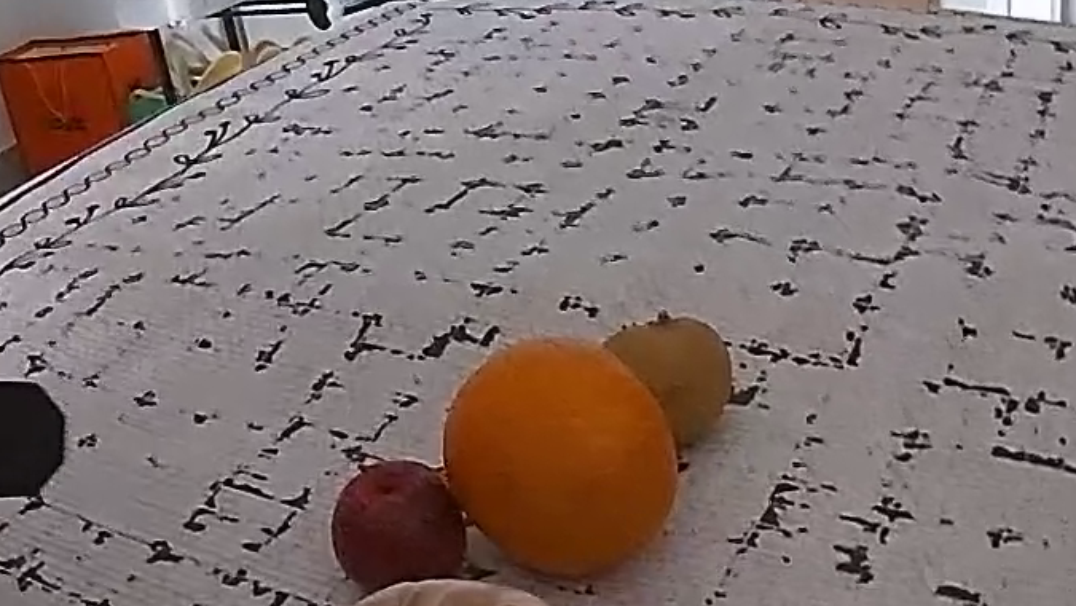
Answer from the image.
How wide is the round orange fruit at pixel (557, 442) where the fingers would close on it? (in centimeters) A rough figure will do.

4 cm

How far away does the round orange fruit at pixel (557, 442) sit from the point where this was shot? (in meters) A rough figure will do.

0.20 m

